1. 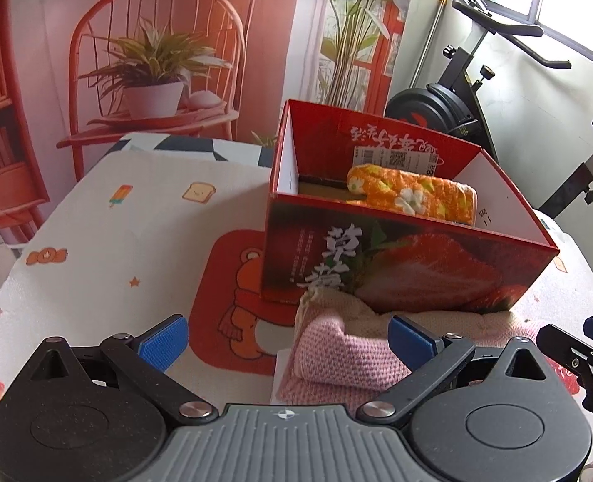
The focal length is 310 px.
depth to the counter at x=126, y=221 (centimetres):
35.4
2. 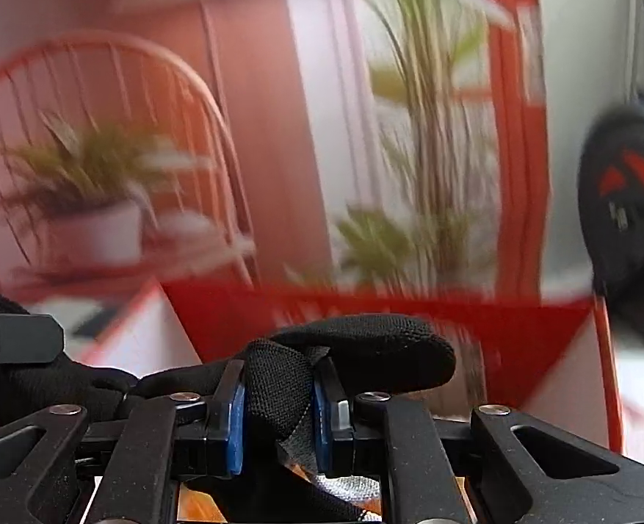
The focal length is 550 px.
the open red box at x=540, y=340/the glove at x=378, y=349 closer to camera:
glove
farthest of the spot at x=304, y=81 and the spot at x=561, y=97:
spot at x=561, y=97
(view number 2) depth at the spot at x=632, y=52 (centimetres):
109.0
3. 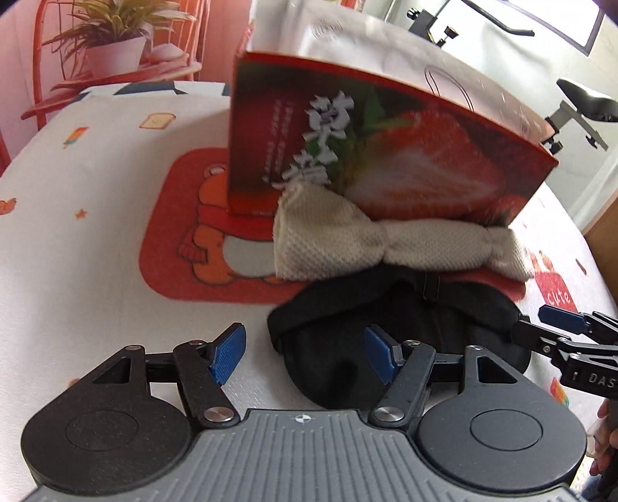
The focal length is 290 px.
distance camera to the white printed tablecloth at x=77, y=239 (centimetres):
17.8
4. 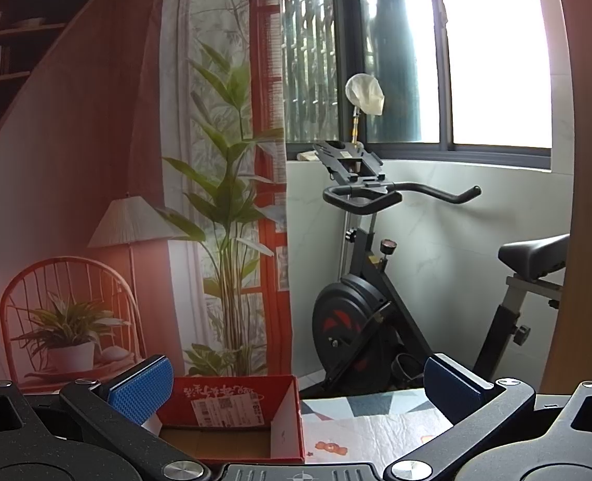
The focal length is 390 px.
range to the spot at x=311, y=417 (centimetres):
74.3
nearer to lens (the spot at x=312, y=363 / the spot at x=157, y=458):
spot at x=157, y=458
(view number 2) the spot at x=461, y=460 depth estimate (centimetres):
9.0
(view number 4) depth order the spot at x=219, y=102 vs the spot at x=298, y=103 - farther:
spot at x=298, y=103
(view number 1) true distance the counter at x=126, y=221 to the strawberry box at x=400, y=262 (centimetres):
32.3
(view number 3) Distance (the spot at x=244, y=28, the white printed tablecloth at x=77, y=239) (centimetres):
67.7
